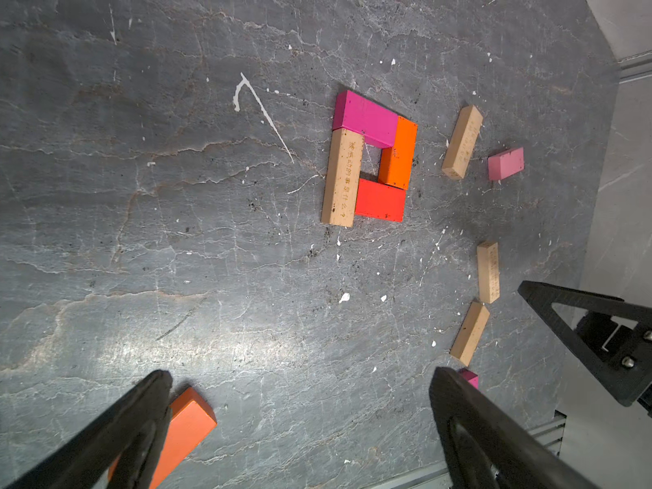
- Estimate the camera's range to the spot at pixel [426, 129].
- around 11.9 in
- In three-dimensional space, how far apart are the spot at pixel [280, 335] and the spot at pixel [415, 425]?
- around 9.2 in
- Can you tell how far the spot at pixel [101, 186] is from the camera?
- around 5.9 in
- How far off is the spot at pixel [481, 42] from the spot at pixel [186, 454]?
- around 19.0 in
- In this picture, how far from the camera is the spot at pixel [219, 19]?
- around 6.8 in
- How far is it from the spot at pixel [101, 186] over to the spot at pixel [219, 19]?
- around 5.0 in
